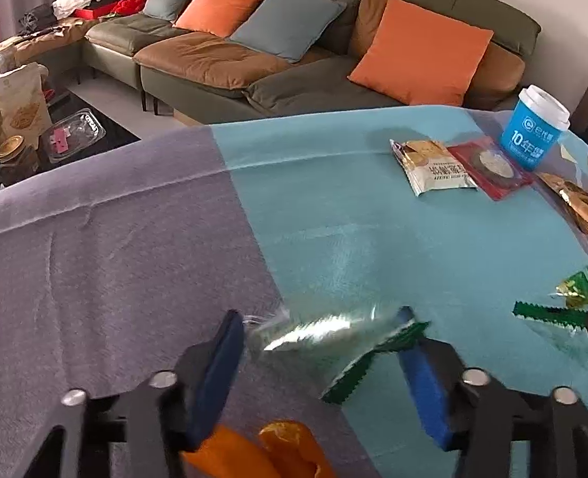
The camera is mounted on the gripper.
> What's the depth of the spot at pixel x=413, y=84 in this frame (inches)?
Its depth is about 38in.
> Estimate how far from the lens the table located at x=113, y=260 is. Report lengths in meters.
The camera is 0.13m from the table located at x=113, y=260.
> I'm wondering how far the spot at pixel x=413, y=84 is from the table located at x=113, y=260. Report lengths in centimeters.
My estimate is 111cm.
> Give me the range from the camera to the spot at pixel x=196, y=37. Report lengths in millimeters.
Looks like 1229mm.
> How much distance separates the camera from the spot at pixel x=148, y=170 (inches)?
Estimated at 6in.
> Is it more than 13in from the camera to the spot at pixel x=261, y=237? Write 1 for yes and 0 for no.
0
